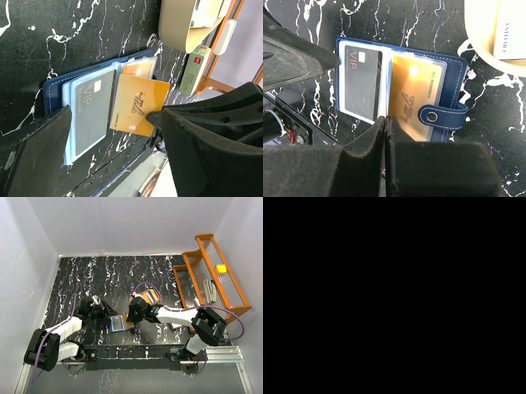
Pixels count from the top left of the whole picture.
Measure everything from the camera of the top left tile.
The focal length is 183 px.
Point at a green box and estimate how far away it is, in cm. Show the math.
Location: (195, 69)
Endpoints: (185, 94), (202, 45)
Size in pixels = √((202 - 185)² + (94 - 45)²) = 52 px
Actual size ≈ 12.3 cm
Depth = focal length × actual size / size in pixels = 183 × 12.3 / 52 = 43.3 cm
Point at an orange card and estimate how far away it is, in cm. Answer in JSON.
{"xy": [139, 99], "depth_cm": 20.5}
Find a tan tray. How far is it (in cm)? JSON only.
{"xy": [181, 15], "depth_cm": 19.7}
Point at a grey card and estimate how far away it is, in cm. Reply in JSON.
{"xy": [90, 108], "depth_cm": 17.4}
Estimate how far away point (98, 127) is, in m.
0.202
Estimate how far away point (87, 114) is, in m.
0.174
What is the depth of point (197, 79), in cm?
42.6
